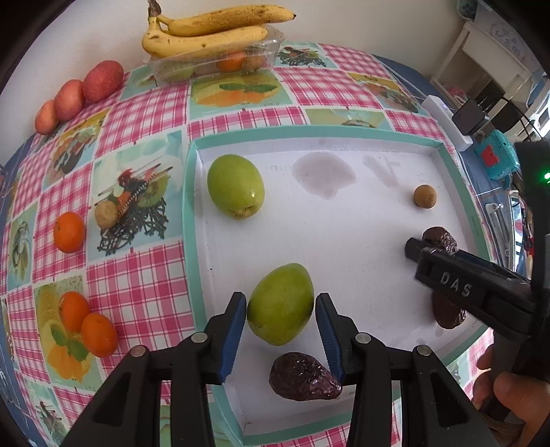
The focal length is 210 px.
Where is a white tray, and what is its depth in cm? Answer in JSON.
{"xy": [348, 239], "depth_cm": 16.3}
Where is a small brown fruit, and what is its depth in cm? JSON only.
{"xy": [425, 196], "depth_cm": 16.6}
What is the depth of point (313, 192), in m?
0.172
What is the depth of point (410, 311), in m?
0.152
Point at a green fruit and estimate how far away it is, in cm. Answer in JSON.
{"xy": [279, 309], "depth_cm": 10.7}
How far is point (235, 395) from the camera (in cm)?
12.1
